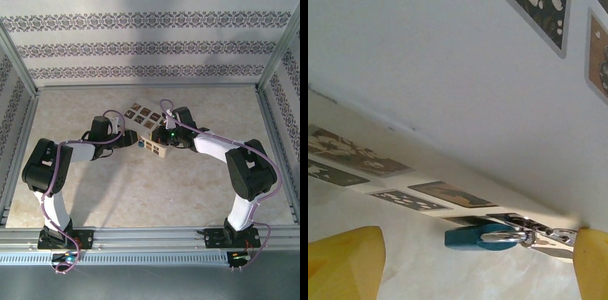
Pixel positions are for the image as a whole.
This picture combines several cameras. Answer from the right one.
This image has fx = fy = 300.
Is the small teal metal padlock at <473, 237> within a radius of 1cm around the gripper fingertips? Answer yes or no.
no
